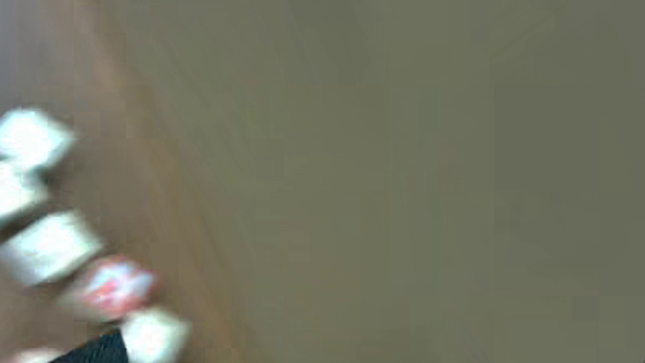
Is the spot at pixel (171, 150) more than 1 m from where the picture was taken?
nope
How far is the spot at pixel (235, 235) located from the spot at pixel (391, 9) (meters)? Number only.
0.212
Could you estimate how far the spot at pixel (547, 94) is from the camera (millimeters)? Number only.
253
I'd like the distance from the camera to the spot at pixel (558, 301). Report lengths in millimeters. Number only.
274
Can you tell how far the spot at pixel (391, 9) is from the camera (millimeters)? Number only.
291
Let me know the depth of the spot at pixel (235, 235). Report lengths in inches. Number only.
16.4
